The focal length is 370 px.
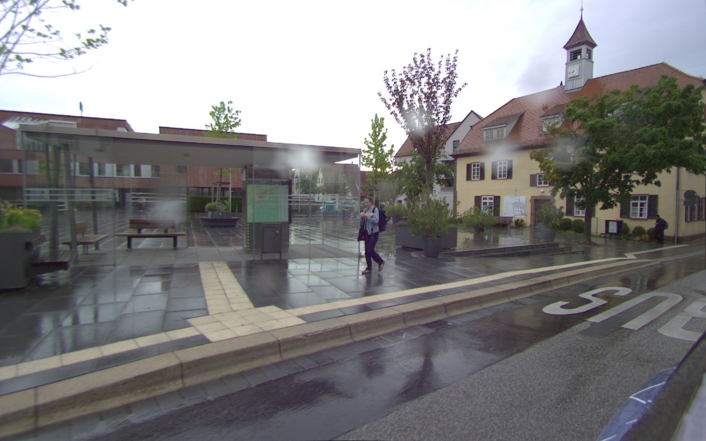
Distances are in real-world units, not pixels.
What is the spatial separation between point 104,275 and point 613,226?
27.5m

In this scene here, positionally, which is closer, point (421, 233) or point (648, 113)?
point (421, 233)

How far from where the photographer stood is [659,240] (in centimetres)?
2202

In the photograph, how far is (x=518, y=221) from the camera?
97.9 ft

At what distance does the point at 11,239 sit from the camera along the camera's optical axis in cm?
556

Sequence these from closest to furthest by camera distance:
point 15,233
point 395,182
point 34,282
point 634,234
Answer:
point 15,233, point 34,282, point 634,234, point 395,182

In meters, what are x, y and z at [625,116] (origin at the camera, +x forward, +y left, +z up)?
(17.43, -13.24, 4.58)

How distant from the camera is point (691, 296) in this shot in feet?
23.8

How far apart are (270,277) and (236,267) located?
1.10 m

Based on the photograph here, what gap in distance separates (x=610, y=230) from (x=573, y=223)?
270 centimetres

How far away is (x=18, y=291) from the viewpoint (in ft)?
18.6

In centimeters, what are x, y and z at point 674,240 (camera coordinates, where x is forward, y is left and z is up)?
(2255, -2017, -143)

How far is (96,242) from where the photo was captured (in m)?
10.2

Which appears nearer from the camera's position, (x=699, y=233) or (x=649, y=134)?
(x=649, y=134)

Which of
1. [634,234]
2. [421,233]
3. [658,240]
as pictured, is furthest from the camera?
[634,234]

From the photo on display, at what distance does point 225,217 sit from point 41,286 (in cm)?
1430

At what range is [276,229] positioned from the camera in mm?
8935

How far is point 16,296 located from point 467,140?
3594 cm

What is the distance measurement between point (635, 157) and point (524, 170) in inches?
577

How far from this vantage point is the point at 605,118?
1620 centimetres

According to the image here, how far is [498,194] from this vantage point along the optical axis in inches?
1272

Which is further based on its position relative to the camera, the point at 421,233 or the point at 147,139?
the point at 421,233

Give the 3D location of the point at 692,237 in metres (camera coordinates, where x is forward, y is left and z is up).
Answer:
(22.54, -21.28, -1.25)
